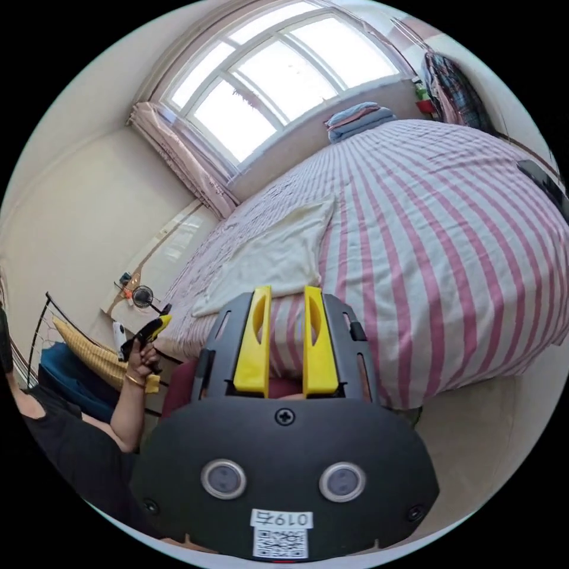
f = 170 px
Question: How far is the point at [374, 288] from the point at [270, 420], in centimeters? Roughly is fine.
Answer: 23 centimeters.

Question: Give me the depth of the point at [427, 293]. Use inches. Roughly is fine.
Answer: 6 inches.

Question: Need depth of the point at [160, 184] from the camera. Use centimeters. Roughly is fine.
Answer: 204 centimeters.

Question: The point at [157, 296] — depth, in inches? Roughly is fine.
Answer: 70 inches.

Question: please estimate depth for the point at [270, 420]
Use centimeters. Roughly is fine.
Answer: 4 centimeters.

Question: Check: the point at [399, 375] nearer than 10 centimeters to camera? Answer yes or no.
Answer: No.

